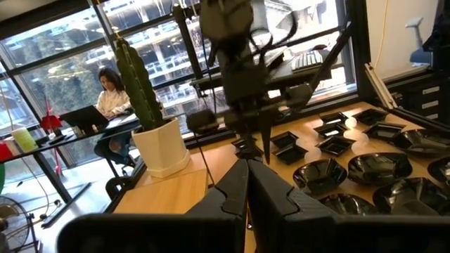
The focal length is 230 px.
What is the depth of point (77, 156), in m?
3.192
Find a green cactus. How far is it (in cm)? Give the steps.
Location: (136, 81)
Opposite edges: (125, 87), (149, 79)
Size in the image = √((149 − 125)² + (87 − 79)²) = 25 px
Real size ≈ 6.3 cm
Distance = focal length × real size / size in the image = 230 × 6.3 / 25 = 58.0 cm
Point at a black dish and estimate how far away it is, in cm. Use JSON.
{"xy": [319, 176], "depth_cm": 42.3}
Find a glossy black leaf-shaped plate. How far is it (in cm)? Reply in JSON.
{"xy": [424, 143], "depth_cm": 41.5}
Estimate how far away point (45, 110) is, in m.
3.143
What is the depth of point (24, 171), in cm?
287.4
